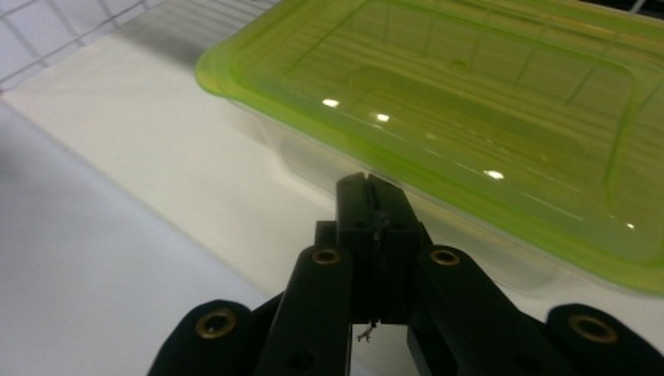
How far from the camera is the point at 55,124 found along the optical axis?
0.18 m

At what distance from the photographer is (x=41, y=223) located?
15.9 cm

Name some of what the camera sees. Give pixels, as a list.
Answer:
- box (486, 101)

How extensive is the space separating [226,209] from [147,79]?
0.352 ft

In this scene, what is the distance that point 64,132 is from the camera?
17.3 centimetres

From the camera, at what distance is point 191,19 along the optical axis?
0.23m

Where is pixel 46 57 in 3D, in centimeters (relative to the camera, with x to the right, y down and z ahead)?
(-17.2, -7.9, 20.4)

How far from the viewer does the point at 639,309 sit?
112mm

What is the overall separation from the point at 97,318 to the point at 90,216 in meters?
0.05

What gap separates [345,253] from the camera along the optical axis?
7.3cm

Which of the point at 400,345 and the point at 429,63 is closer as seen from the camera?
the point at 400,345

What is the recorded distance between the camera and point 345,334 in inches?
2.04

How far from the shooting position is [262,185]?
0.15m

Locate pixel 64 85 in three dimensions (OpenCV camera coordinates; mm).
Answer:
(-154, -59, 195)

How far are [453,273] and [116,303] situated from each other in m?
0.14

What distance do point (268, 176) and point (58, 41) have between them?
0.557 ft

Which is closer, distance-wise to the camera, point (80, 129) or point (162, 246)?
point (162, 246)

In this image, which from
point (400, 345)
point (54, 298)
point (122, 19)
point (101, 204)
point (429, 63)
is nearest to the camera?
point (400, 345)
